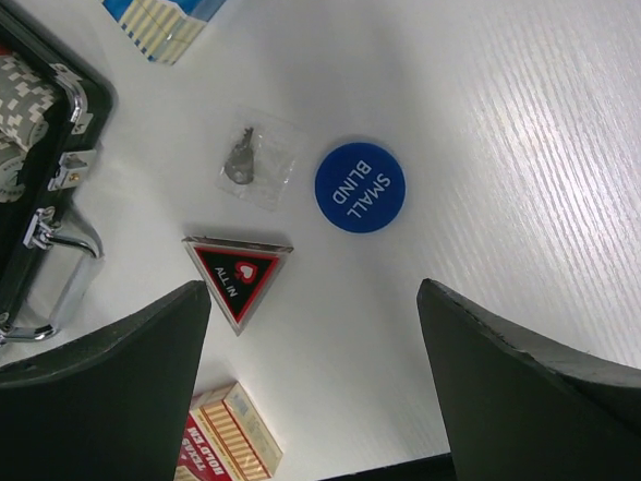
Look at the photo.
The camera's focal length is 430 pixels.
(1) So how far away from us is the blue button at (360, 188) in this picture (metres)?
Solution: 0.227 metres.
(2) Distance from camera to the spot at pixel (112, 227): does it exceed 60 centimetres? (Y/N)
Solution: N.
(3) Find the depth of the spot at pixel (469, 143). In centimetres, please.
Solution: 21.0 centimetres.
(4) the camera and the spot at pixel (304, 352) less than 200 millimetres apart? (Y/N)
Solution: N.
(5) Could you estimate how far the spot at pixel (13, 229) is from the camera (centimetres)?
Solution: 25.8 centimetres.
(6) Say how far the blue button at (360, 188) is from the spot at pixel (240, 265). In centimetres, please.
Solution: 8.7 centimetres.
